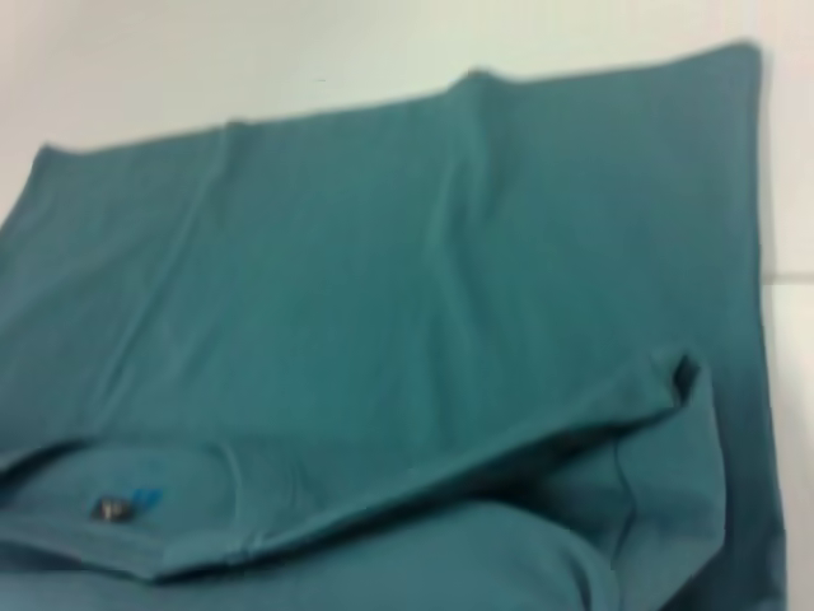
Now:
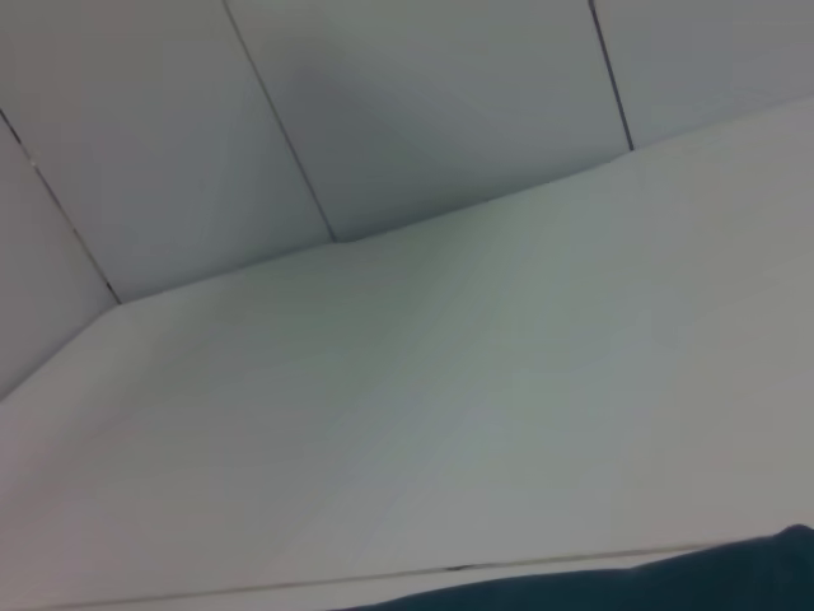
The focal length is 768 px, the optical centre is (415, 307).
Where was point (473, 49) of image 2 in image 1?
out of view
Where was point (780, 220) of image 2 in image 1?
out of view
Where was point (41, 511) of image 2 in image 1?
out of view
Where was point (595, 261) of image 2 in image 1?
out of view
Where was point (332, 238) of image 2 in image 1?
out of view
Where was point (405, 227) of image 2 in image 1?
out of view
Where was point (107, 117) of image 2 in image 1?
out of view
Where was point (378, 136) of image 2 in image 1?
out of view
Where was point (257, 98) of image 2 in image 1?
out of view
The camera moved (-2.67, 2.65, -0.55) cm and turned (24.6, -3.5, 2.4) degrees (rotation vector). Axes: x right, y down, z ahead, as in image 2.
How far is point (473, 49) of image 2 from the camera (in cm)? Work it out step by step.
In image 1: out of view, so can't triangulate
Depth ≈ 84.6 cm
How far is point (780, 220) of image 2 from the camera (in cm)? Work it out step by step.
In image 1: out of view, so can't triangulate
Depth ≈ 58.5 cm
